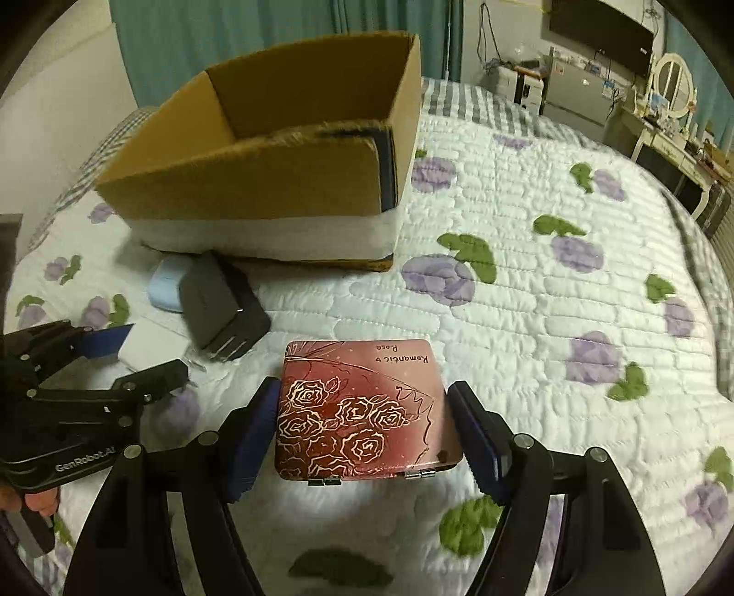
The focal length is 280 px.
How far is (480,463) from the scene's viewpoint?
73 millimetres

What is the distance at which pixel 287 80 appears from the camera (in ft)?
0.661

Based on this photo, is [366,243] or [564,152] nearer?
[366,243]

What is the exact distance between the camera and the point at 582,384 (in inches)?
4.75

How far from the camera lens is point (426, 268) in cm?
17.7

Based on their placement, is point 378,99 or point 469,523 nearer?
point 469,523

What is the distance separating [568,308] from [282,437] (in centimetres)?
17.5

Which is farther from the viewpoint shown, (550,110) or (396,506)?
(550,110)

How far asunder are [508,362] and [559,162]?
219 millimetres

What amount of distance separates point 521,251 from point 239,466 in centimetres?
20.0

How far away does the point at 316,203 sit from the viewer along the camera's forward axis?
4.80 inches

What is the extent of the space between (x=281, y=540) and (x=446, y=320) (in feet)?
0.495

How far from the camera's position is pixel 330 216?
0.130 m

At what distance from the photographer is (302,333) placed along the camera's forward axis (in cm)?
16.4

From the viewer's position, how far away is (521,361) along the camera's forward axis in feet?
0.458

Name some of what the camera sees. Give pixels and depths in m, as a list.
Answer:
- red rose-embossed hinged tin (363, 413): 0.100 m

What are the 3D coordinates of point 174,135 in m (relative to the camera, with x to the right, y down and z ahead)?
(-0.178, -0.159, 0.179)

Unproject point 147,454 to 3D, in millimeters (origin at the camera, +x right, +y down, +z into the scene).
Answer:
(-70, 47, 60)
